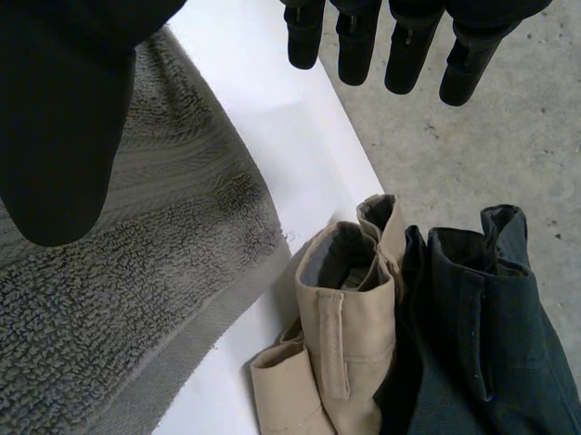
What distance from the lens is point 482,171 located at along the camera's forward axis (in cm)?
55.8

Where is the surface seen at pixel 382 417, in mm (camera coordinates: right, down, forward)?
(47, 103, 188)

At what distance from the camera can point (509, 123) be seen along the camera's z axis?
52.3cm

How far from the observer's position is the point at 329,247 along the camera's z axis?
313mm

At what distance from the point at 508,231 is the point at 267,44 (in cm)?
30.7

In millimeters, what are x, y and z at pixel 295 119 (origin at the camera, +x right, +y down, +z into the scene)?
(5, -105, 390)

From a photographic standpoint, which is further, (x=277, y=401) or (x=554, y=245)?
(x=554, y=245)

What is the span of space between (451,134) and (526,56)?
0.441ft

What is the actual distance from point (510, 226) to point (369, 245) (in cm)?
10.5

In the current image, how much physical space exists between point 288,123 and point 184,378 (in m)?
0.268

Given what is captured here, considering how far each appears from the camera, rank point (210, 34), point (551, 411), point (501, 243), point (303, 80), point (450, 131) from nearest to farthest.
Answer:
point (551, 411)
point (501, 243)
point (210, 34)
point (303, 80)
point (450, 131)

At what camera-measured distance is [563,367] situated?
160 mm

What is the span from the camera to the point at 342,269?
12.79 inches

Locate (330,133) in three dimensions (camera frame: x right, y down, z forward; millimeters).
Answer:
(53, -111, 483)

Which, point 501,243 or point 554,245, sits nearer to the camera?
point 501,243

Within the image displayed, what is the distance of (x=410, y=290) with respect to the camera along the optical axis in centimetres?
22.2

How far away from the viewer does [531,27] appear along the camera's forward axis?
476 millimetres

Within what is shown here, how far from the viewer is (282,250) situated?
270 millimetres

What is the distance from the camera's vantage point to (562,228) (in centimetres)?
54.6

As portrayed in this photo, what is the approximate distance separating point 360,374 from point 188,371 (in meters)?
0.084

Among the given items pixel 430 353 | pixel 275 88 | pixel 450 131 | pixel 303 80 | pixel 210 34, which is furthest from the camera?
pixel 450 131

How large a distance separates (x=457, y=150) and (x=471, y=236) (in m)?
0.296

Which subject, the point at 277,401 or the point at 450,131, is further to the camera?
the point at 450,131
